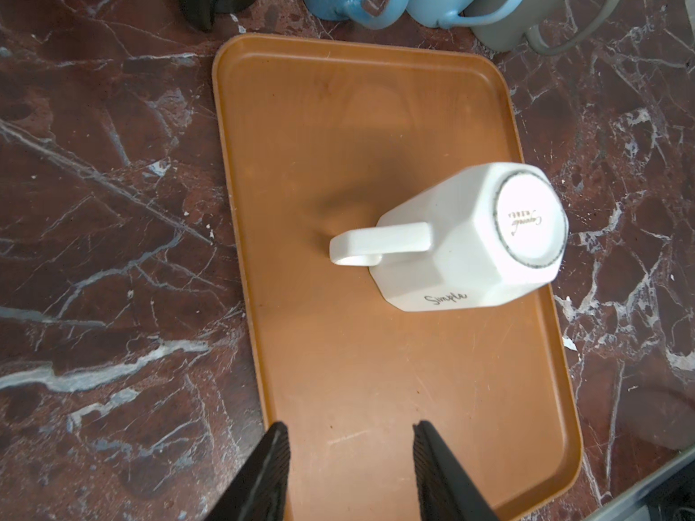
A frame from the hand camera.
The Euclidean distance from the gripper fingertips to the white mug seen at x=468, y=247 is ten centimetres.
The Euclidean distance from the gripper fingertips to the plain blue mug seen at x=441, y=17 is thirty-three centimetres.
The Euclidean distance from the gripper fingertips to the orange tray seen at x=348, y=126 is twenty-two centimetres.
